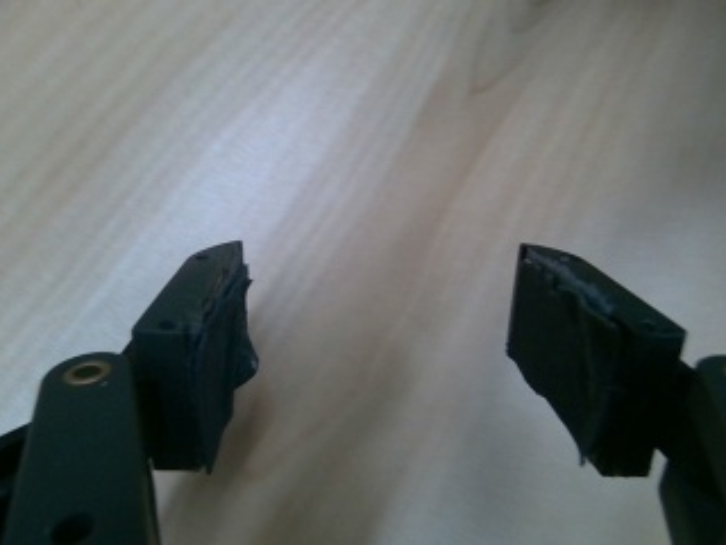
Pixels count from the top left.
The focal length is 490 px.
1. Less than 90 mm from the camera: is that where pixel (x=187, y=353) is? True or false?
True
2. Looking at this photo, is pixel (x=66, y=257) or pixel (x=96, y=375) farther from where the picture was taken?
pixel (x=66, y=257)
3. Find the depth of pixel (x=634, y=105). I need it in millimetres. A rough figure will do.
193
